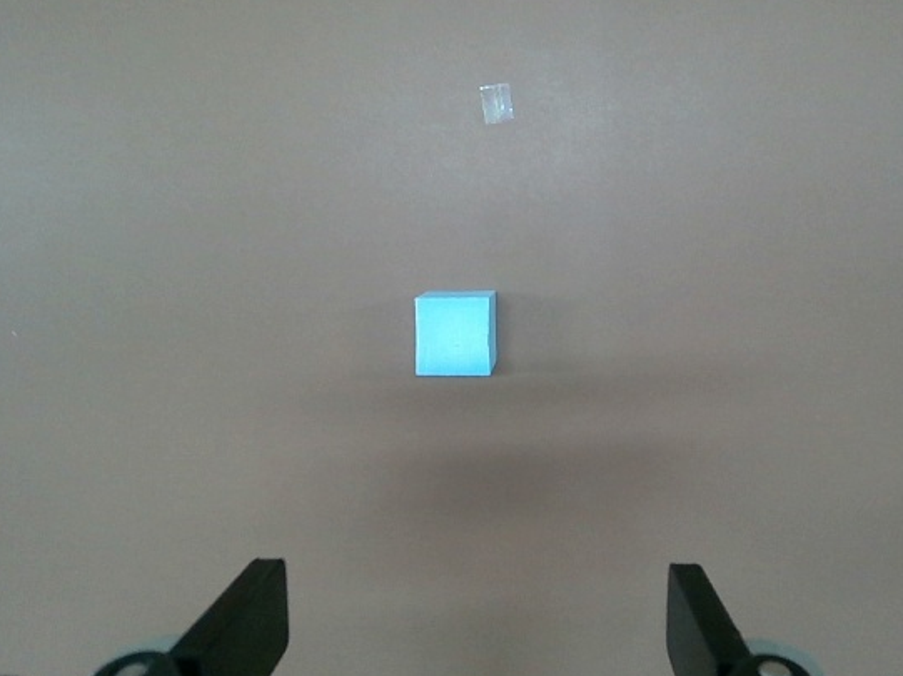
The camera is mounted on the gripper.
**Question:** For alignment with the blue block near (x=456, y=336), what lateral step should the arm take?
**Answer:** Estimate: 1.6 inches left.

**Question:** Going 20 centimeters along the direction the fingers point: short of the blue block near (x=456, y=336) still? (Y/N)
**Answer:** Y

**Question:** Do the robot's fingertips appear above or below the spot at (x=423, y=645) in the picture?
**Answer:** In the picture, the robot's fingertips are above the spot at (x=423, y=645).

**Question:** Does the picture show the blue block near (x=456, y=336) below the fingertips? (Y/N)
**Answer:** N.

